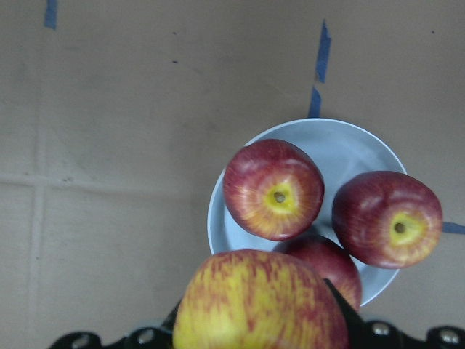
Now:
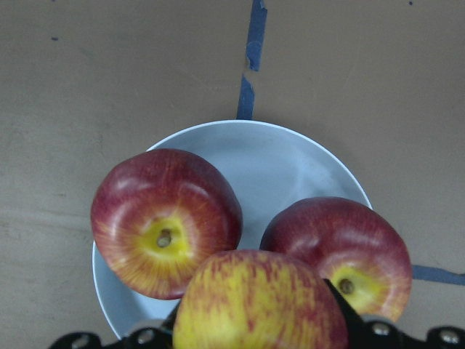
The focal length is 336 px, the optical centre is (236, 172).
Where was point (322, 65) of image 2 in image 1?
[368, 77]
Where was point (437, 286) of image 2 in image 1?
[453, 237]
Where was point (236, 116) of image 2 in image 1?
[307, 116]
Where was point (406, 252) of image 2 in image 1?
[438, 203]
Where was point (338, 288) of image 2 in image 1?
[395, 228]
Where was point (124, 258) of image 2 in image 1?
[255, 210]
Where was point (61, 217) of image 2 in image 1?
[177, 194]
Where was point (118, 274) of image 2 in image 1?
[250, 221]
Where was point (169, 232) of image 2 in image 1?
[284, 192]
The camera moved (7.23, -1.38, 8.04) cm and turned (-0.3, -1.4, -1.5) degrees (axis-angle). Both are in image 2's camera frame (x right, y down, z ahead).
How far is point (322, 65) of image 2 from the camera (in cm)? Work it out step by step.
In image 1: (368, 77)
Lens distortion: small
With the camera's turn undone = (368, 77) rotated by (0.3, 1.4, 1.5) degrees = (380, 78)
Disparity in x = 380 - 322 = 58 px
Pixels from centre = 380 - 236 = 144 px
Depth = (focal length * move right - pixels from centre * move ahead) / disparity = (336 * 7.23 - 144 * 8.04) / 58 = (2429.28 - 1157.76) / 58 = 1271.52 / 58 = 21.9 cm
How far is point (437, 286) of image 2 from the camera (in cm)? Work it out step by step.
In image 1: (453, 237)
Lens distortion: small
With the camera's turn undone = (453, 237) rotated by (0.3, 1.4, 1.5) degrees = (463, 242)
Disparity in y = 242 - 286 = -44 px
Pixels from centre = 242 - 172 = 70 px
Depth = (focal length * move down - pixels from centre * move ahead) / disparity = (336 * (-1.38) - 70 * 8.04) / (-44) = (-463.68 - 562.8) / (-44) = -1026.48 / (-44) = 23.3 cm
